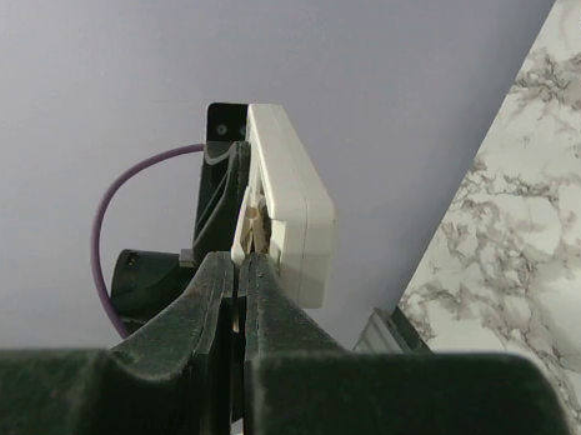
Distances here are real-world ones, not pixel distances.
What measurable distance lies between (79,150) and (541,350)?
594mm

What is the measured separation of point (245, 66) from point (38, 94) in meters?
0.278

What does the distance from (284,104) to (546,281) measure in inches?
15.19

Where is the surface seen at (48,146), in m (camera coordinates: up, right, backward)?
(0.096, -0.331, -0.646)

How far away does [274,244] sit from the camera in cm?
14.5

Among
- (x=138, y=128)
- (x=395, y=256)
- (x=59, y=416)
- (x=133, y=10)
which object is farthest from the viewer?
(x=395, y=256)

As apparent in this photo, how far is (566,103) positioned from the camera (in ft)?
1.804

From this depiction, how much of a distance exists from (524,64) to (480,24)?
3.32 inches

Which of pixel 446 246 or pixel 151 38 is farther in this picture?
pixel 446 246

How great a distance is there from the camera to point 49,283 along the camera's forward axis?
27.78 inches

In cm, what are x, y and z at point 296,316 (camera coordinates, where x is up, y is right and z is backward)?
(-1.9, 0.1, -9.4)

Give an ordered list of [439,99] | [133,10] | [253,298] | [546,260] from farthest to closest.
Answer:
[439,99], [133,10], [546,260], [253,298]

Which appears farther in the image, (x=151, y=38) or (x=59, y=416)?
(x=151, y=38)

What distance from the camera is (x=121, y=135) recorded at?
2.152ft

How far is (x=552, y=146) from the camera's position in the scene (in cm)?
54.6

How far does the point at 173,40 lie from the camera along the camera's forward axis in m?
0.630

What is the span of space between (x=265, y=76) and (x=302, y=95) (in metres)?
0.058

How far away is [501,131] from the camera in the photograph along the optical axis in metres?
0.646

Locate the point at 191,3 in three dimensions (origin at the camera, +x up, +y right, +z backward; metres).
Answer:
(0.279, -0.128, -0.620)

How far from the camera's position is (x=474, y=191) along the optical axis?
65.5cm

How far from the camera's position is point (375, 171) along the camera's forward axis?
0.722m

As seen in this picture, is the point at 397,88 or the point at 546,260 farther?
the point at 397,88

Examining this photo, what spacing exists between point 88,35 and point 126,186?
0.205 meters
